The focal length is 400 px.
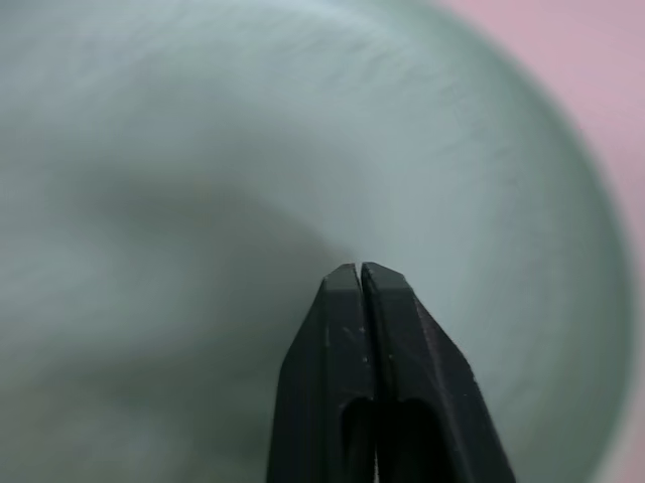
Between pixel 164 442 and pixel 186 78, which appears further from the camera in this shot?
pixel 186 78

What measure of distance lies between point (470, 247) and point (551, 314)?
2.9cm

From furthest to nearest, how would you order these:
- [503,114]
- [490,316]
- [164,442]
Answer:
[503,114] > [490,316] > [164,442]

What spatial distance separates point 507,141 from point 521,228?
34 mm

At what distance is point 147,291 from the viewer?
0.095m

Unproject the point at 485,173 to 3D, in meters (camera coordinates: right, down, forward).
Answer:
(0.054, -0.023, 0.130)

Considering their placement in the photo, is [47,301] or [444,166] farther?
[444,166]

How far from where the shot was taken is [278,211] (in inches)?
4.30

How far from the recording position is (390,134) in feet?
0.425

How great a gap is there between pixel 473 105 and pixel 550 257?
2.36 inches

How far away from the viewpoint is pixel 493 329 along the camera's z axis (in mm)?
108

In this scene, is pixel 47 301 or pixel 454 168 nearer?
pixel 47 301

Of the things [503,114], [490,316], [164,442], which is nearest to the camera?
[164,442]

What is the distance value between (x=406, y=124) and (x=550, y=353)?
0.082m

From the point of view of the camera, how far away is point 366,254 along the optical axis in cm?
11.0

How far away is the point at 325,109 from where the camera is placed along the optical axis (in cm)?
12.8

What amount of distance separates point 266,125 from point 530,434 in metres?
0.109

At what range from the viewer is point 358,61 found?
5.49 inches

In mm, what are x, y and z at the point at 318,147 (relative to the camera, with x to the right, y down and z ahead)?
(-1, -30, 121)

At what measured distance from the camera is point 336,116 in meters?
0.128

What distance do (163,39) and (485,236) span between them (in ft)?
0.387

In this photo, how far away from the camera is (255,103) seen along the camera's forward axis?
123 mm

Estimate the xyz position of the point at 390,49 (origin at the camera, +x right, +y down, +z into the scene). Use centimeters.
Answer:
(2.5, -7.1, 14.5)
